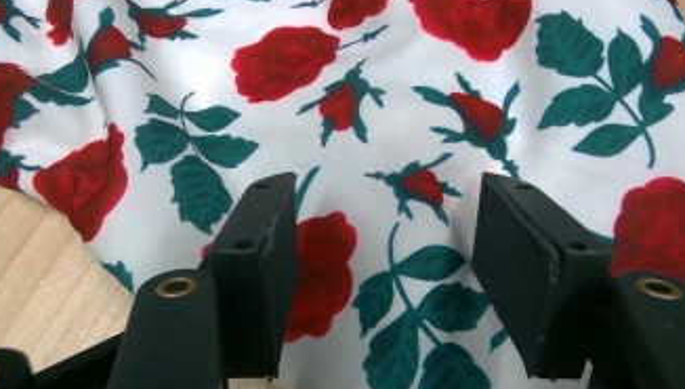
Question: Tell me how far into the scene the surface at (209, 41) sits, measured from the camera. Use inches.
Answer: 5.4 inches

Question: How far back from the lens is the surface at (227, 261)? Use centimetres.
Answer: 6.5 centimetres

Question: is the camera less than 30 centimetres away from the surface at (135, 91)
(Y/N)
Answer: Y

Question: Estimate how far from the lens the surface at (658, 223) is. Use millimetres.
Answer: 109 millimetres

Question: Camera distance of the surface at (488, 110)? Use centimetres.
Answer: 12.3 centimetres

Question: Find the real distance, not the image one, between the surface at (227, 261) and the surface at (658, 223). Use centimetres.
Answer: 10.4 centimetres

